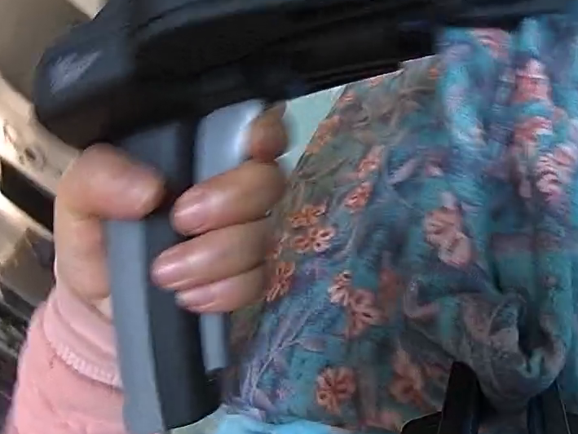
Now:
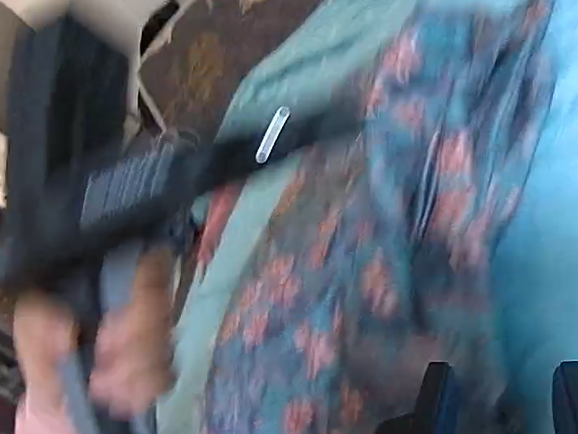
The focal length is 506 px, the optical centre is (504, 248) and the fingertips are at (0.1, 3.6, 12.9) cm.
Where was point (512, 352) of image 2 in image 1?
out of view
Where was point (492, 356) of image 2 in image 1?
[576, 310]
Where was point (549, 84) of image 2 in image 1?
out of view
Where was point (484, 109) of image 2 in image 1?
[562, 41]
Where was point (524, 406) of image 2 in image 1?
out of view
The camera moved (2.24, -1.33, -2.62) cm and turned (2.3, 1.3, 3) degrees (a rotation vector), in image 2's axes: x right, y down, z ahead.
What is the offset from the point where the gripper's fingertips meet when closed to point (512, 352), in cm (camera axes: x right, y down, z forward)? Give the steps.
Match in image 1: out of view, so can't triangulate
Depth by eye ≈ 16.9 cm
Right of the camera = (x − centre x) × depth / focal length = (512 − 504) × 16.9 / 506 = 0.3 cm
Down from the camera = (y − centre y) × depth / focal length = (352 − 248) × 16.9 / 506 = 3.5 cm
Offset = (right, down, depth) − fingertips = (0.3, 3.5, 16.9) − (0.1, 3.6, 12.9) = (0.2, -0.1, 4.0) cm
Is that point where the fingertips would close? no
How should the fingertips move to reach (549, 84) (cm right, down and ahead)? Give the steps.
Match in image 1: out of view, so can't triangulate
Depth by eye ≈ 24.4 cm
Right of the camera ≈ 2.3 cm
Down from the camera ≈ -8.3 cm
Offset = (right, down, depth) − fingertips = (2.3, -8.3, 24.4) − (0.1, 3.6, 12.9) = (2.2, -11.9, 11.5) cm
Is that point where the fingertips would close? no
